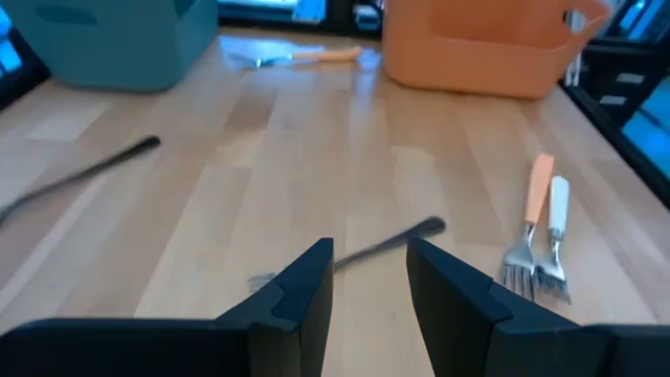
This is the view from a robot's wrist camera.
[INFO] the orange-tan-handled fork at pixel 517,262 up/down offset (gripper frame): 3.6 inches down
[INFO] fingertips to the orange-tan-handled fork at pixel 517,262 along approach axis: 5.6 inches
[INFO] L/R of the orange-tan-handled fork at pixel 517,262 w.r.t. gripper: right
